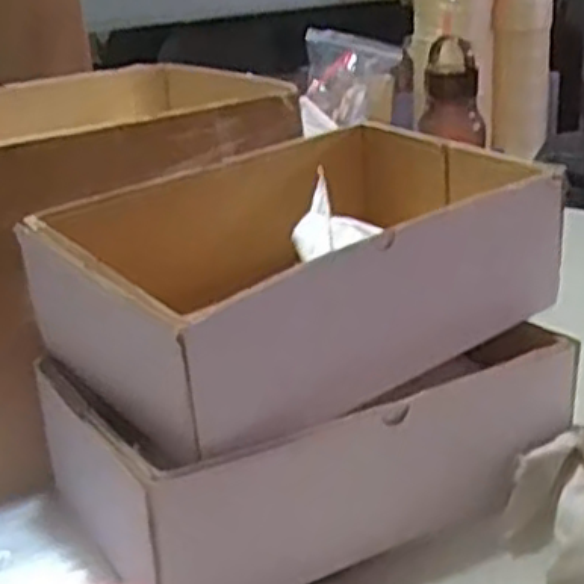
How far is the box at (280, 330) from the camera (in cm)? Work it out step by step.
Endpoints: (43, 347), (565, 200)
Real span ≈ 36.2 cm
Span in pixels = √((565 - 43)² + (347 - 200)²) = 542 px
Focal length ≈ 950 px
Distance from the camera = focal length × real span / span in pixels = 950 × 36.2 / 542 = 63.5 cm
